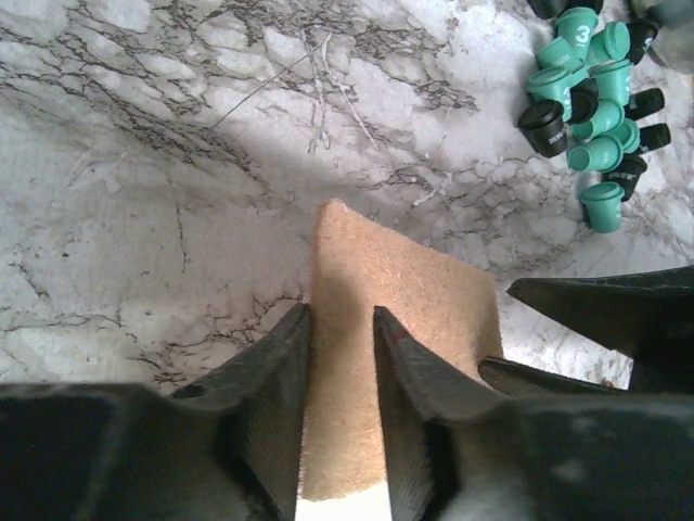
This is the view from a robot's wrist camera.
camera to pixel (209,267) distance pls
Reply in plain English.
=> In camera coordinates, pixel (209,267) has a depth of 8.5 inches.
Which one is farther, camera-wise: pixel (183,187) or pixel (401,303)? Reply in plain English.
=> When pixel (183,187) and pixel (401,303) are compared by camera distance, the farther is pixel (183,187).
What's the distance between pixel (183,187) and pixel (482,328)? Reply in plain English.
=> In the real scene, pixel (183,187) and pixel (482,328) are separated by 6.7 inches, point to point.
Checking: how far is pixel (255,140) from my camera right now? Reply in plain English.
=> The camera is separated from pixel (255,140) by 9.2 inches.
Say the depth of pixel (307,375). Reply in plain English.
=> The picture puts pixel (307,375) at a depth of 5.3 inches.
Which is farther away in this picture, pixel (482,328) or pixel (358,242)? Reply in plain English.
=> Of pixel (482,328) and pixel (358,242), the more remote from the camera is pixel (482,328).
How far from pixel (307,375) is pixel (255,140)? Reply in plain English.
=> Going straight from pixel (255,140) to pixel (307,375) covers 5.8 inches.
